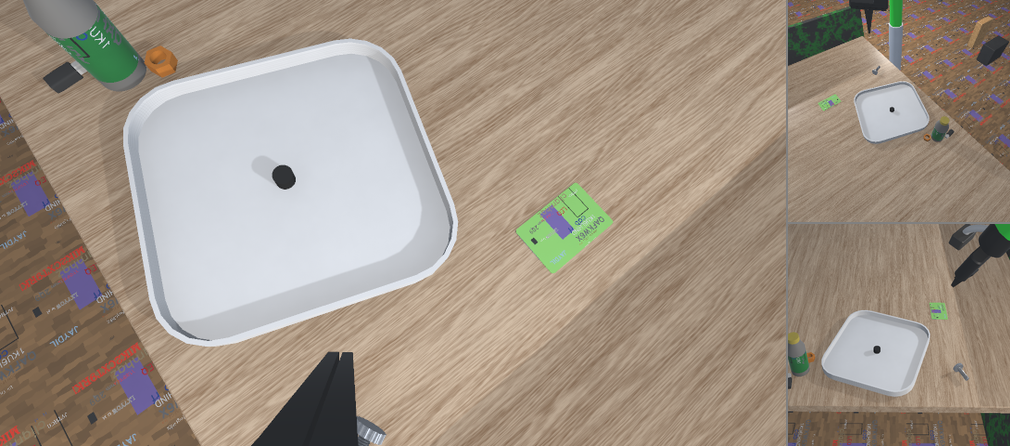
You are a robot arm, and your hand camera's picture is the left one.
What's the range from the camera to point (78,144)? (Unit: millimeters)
399 mm.
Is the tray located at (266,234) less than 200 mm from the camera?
No.
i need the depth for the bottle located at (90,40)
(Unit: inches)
13.9 in.
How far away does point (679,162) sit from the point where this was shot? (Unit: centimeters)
41.8 cm.
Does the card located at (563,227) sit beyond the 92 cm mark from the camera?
No.
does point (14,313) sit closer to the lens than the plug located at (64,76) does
No.
